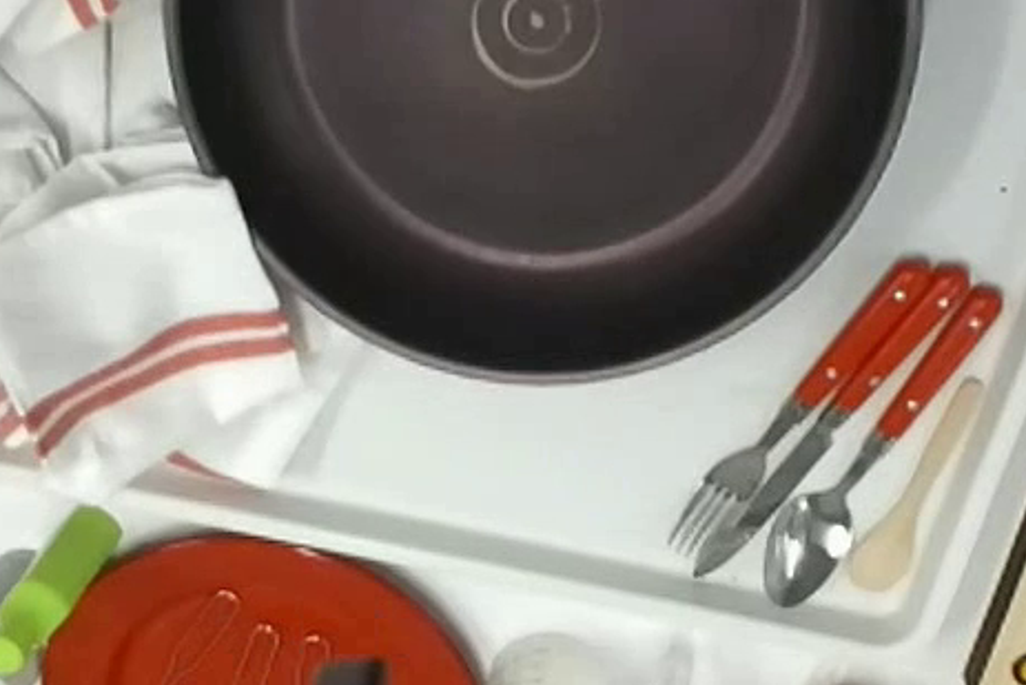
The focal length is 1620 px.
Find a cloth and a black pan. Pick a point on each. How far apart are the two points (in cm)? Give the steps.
Cloth: pixel (140, 311), depth ~ 73.7 cm
Black pan: pixel (539, 178), depth ~ 75.7 cm
Gap in the image plane ~ 19.2 cm
Depth gap = 75.7 - 73.7 = 2.0 cm
Total distance = sqrt(gap in the image plane**2 + depth gap**2) = sqrt(19.2**2 + 2.0**2) = 19.3 cm
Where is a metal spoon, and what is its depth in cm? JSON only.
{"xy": [938, 364], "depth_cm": 77.5}
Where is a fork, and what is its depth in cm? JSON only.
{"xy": [838, 353], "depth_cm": 78.0}
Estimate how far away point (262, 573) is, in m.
0.872
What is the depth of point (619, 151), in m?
0.747
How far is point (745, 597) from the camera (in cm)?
85.9
